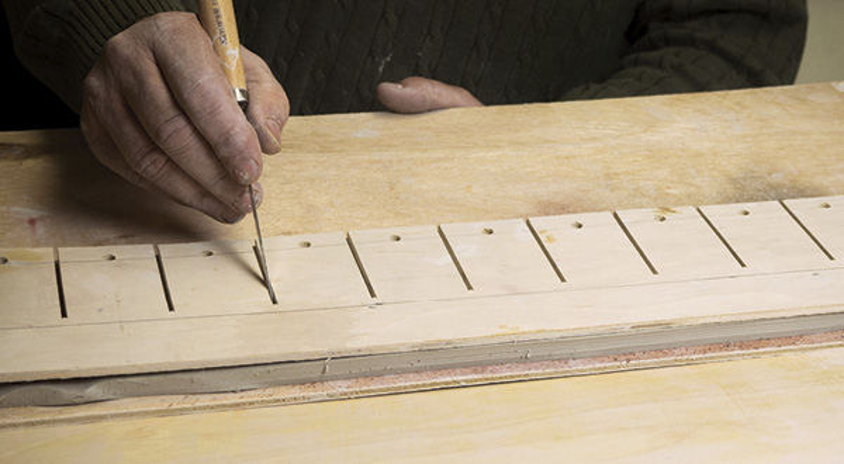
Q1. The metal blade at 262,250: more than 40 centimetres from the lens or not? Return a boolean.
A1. True

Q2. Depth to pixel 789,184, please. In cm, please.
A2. 121.1 centimetres

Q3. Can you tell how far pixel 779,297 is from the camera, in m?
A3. 1.042 metres

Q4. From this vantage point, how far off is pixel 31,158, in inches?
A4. 46.4 inches

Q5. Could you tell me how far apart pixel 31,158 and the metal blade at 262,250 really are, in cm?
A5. 27.7 centimetres

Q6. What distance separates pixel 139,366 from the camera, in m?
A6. 0.945 metres

